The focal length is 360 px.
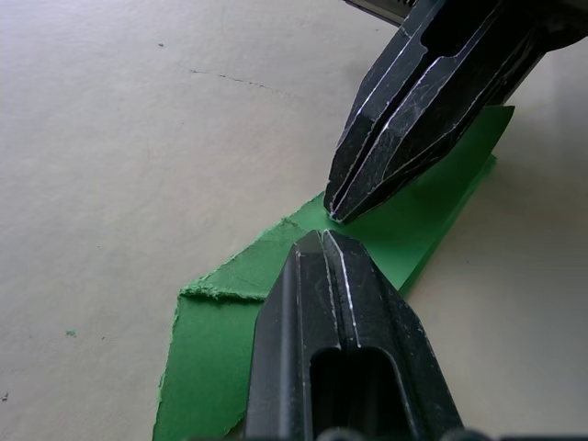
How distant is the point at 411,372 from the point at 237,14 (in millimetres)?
174

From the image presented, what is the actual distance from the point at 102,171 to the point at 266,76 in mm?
75

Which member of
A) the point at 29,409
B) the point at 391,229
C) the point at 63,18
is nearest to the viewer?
the point at 29,409

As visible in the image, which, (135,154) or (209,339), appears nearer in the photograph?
(209,339)

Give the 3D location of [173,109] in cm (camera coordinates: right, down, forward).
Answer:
(-4.4, -4.0, 13.2)

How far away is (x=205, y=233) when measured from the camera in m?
0.10

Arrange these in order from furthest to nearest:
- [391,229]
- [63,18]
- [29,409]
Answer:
[63,18] → [391,229] → [29,409]

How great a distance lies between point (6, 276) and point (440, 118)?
0.12m

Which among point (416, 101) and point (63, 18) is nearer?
point (416, 101)

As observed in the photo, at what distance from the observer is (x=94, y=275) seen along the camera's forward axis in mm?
94

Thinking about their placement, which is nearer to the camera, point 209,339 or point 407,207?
point 209,339

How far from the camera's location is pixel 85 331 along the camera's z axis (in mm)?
86

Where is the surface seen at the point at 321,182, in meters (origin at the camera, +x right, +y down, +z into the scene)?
(0.009, -0.012, 0.119)

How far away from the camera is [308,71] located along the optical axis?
15.3 centimetres

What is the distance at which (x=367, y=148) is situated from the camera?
0.10m

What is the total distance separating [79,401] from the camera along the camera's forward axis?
0.256 feet

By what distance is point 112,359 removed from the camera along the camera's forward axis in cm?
8.3

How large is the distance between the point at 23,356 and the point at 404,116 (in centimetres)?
10.8

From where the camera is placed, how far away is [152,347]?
8.6 centimetres

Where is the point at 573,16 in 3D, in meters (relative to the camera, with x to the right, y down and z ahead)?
(0.067, -0.049, 0.085)

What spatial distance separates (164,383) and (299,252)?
0.141ft

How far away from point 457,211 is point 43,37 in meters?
0.17

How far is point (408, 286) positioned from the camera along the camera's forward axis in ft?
0.33
